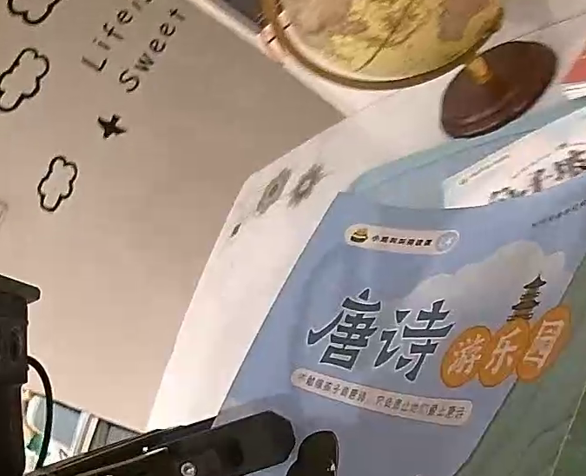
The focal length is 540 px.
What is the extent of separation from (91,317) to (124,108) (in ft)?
2.373

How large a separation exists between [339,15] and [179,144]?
5.158 ft

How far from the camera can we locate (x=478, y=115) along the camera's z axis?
49.1cm

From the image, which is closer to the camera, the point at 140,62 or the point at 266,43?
the point at 266,43

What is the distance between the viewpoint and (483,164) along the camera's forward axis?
43.2 centimetres

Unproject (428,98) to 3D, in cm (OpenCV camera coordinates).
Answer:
(14.9, -17.1, 61.8)

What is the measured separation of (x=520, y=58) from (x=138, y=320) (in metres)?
1.482

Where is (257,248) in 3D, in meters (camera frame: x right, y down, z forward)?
(-0.053, 0.015, 0.799)

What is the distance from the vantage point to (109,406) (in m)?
1.614

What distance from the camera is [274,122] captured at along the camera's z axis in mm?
2138

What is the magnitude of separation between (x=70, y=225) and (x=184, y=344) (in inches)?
39.36

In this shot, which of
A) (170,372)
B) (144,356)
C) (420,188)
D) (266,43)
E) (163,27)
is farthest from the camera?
(163,27)

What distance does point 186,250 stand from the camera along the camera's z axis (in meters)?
1.835

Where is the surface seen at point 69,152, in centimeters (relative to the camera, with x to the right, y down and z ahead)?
(-76.2, -32.7, 170.0)

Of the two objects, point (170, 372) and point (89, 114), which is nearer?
point (170, 372)

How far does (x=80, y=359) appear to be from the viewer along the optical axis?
1.596 metres

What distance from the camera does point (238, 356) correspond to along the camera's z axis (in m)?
0.655

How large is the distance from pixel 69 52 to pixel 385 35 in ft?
5.584

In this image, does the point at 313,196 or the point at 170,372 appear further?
the point at 170,372

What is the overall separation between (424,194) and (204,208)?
1.491 metres

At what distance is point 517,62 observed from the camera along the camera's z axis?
49.3cm

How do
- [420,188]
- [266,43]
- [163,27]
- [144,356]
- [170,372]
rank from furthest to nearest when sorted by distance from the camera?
1. [163,27]
2. [144,356]
3. [170,372]
4. [266,43]
5. [420,188]

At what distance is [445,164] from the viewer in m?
0.485
